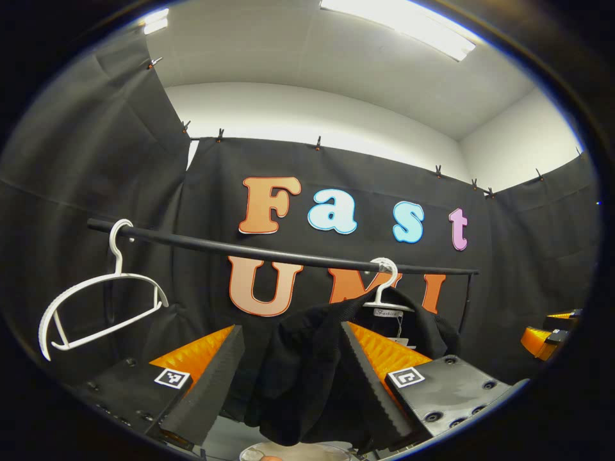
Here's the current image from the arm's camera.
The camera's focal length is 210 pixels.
**Question:** Ranking the surface at 382,212 and the surface at 376,101 by distance from the camera, which comes out farther?
**Answer:** the surface at 376,101

**Question:** Between the black knitted garment at 305,377 and the surface at 253,329, how far is it? (in cm)
**Answer:** 57.2 cm

**Question:** Tell me how much more distant the surface at 253,329 is than the surface at 261,376. (in cm)
**Answer:** 44.8 cm

**Question:** Depth to the black knitted garment at 305,377, please. (in cm)
**Answer:** 29.5 cm

**Question:** Work out how far the surface at 230,134 is from the camera's viewpoint. (in cm)
**Answer:** 108.7 cm

